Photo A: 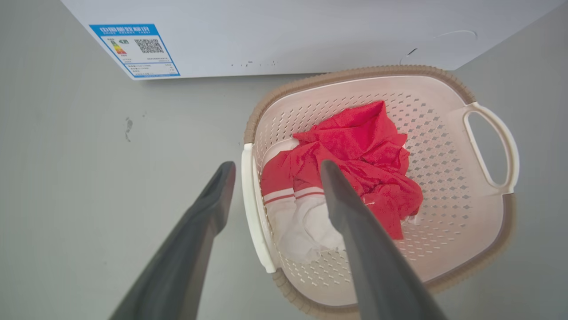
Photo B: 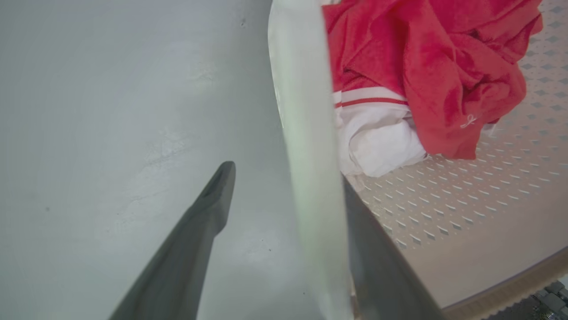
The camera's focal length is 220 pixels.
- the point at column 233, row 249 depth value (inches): 11.1
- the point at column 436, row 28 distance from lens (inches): 5.9
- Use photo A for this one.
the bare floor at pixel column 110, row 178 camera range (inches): 13.3
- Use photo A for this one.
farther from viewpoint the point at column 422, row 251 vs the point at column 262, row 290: point at column 262, row 290
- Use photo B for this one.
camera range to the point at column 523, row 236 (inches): 6.5
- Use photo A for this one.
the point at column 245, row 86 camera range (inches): 15.5
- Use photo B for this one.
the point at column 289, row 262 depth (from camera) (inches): 12.0
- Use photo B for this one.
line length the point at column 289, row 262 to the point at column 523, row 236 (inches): 9.8
